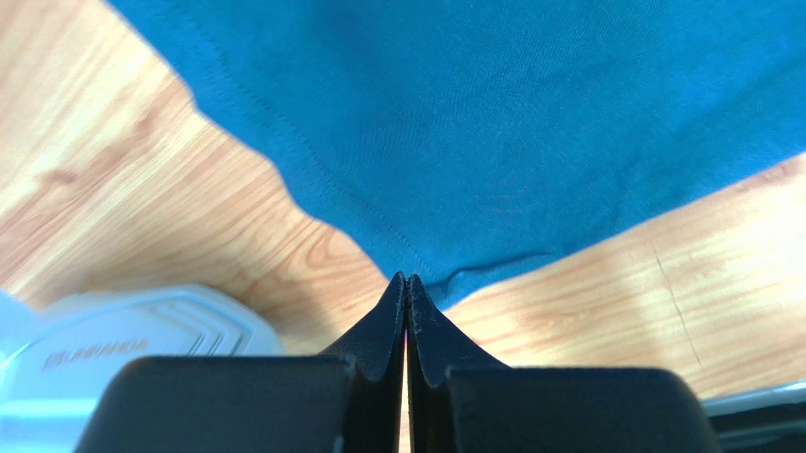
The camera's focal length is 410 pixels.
Input: distance from fingertips to the cloth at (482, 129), in millimeters? Roughly is fine. Write numbers in words.
Output: sixty millimetres
